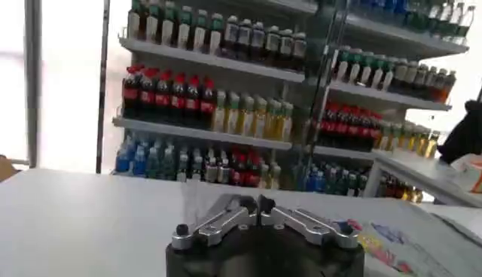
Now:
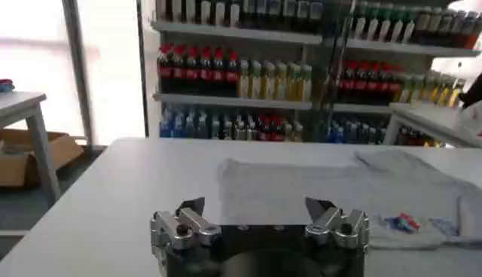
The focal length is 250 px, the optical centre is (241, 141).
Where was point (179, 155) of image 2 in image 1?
[113, 202]
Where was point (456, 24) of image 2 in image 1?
[430, 78]
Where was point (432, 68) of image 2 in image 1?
[406, 118]
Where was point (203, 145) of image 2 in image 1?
[154, 188]
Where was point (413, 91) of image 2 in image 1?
[392, 139]
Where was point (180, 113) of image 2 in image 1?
[143, 142]
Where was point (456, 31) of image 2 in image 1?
[429, 85]
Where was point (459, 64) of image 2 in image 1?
[432, 116]
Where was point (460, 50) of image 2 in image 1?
[434, 103]
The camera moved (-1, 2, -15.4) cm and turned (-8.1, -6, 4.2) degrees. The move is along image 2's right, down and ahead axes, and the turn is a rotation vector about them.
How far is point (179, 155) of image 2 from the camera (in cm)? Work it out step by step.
Same point in image 1: (113, 202)
Lens distortion: small
Corrected for the turn = (113, 202) rotated by (8.1, 6, -4.2) degrees = (150, 171)
Disparity in x = 150 - 179 = -29 px
Pixels from centre = 150 - 241 = -91 px
Depth = (focal length * move right - pixels from centre * move ahead) / disparity = (250 * (-1) - (-91) * (-15.4)) / (-29) = (-250 - 1401.4) / (-29) = -1651.4 / (-29) = 56.9 cm
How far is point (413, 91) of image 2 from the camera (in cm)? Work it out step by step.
Same point in image 1: (392, 139)
Lens distortion: small
Corrected for the turn = (392, 139) rotated by (8.1, 6, -4.2) degrees = (431, 89)
Disparity in x = 431 - 413 = 18 px
Pixels from centre = 431 - 241 = 190 px
Depth = (focal length * move right - pixels from centre * move ahead) / disparity = (250 * (-1) - 190 * (-15.4)) / 18 = (-250 - (-2926)) / 18 = 2676 / 18 = 148.7 cm
